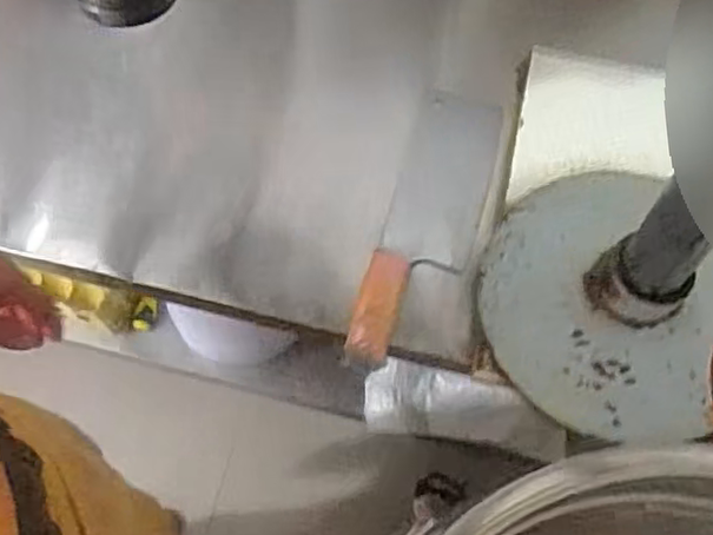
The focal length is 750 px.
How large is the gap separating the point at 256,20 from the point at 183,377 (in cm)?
61.4

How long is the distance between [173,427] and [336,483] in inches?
11.39

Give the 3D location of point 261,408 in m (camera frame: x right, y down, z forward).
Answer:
(-0.160, 0.236, 1.249)

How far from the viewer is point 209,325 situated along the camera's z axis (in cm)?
110.3

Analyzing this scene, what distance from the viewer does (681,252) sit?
1.600ft

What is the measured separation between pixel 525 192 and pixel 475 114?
0.09 meters

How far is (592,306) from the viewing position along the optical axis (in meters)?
0.58

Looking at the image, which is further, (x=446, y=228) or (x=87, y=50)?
(x=87, y=50)

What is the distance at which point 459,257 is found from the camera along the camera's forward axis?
0.65 metres

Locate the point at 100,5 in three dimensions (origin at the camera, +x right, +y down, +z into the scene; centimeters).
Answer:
(-16.6, -17.0, 48.3)

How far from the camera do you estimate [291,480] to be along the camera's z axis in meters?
1.27

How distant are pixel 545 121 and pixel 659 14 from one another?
19.5 cm

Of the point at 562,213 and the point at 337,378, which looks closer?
the point at 562,213

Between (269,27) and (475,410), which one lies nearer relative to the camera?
(269,27)

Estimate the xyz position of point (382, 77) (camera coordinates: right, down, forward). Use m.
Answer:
(0.031, -0.227, 0.892)

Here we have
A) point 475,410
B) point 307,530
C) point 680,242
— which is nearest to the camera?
point 680,242

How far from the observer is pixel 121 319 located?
116.7 cm

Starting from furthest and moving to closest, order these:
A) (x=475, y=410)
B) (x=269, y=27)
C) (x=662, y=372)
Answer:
(x=475, y=410) > (x=269, y=27) > (x=662, y=372)

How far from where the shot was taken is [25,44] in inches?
29.11

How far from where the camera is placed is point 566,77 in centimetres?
69.4

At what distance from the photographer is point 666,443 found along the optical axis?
0.55 m

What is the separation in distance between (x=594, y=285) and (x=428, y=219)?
0.16 m

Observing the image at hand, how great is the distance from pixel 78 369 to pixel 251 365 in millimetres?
293
